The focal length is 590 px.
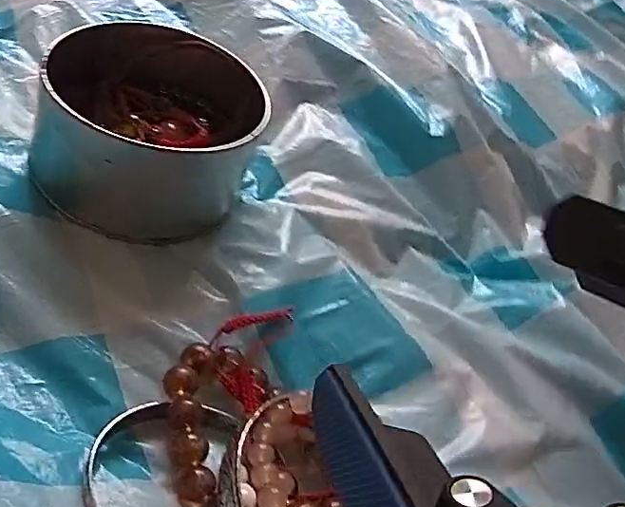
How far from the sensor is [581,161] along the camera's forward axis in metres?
0.366

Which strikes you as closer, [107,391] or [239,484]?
[239,484]

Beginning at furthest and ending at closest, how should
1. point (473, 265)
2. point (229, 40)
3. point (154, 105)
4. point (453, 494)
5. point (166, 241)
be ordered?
point (229, 40) → point (473, 265) → point (154, 105) → point (166, 241) → point (453, 494)

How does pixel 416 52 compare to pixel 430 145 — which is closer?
pixel 430 145

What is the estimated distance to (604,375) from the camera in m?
0.235

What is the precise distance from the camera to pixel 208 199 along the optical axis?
0.755 ft

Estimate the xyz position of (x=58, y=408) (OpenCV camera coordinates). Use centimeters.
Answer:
(-7.6, 5.0, 16.5)

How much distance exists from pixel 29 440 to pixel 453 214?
232 mm

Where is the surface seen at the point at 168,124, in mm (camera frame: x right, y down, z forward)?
(-64, -58, 254)

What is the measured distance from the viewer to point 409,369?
0.219 metres

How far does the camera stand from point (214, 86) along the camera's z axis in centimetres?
26.8

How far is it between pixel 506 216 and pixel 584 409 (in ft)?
0.408

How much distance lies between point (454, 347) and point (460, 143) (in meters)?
0.131

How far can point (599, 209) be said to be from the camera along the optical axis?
0.144 m

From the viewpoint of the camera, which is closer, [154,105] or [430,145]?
[154,105]

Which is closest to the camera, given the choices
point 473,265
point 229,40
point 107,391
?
point 107,391

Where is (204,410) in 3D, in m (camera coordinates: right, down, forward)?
(-0.033, 0.050, 0.181)

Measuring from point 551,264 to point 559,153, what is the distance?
0.365 ft

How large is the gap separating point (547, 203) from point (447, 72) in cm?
9.9

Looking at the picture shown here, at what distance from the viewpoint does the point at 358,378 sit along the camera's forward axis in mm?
212

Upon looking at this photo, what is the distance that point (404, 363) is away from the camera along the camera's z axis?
22.1 cm

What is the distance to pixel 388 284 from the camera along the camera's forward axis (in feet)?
0.846

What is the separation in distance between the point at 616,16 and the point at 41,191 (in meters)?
0.672
